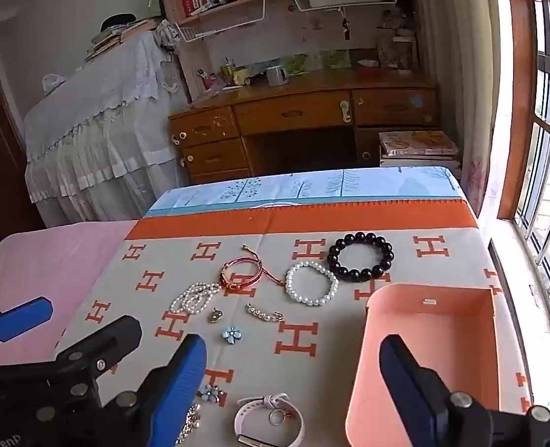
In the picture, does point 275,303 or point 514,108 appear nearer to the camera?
point 275,303

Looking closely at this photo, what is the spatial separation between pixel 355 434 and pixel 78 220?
2.112 m

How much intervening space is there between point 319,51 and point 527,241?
1.353 m

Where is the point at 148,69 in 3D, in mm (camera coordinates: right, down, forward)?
(-641, -798, 1292)

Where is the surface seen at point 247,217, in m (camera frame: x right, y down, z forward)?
(-0.048, -0.011, 0.538)

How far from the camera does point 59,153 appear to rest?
156.3 cm

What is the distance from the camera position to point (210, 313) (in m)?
0.368

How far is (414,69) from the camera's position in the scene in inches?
43.66

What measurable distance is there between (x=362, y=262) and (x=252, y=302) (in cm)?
15.3

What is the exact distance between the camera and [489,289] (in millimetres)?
240

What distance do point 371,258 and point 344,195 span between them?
0.561 feet

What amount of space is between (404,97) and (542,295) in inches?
32.91

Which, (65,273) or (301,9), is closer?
(65,273)

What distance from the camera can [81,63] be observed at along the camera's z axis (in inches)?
57.82

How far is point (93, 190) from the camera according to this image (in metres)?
1.559

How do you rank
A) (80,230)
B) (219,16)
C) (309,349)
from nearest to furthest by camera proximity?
(309,349), (80,230), (219,16)

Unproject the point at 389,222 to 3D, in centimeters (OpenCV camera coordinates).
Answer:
(17.4, -0.4, 43.6)

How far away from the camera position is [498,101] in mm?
503

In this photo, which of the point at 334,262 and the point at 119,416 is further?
the point at 334,262

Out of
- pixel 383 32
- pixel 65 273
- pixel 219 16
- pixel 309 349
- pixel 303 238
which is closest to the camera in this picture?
pixel 309 349

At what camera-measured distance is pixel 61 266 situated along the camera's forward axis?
85.1 cm

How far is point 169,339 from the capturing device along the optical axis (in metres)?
0.353

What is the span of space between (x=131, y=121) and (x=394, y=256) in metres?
1.401
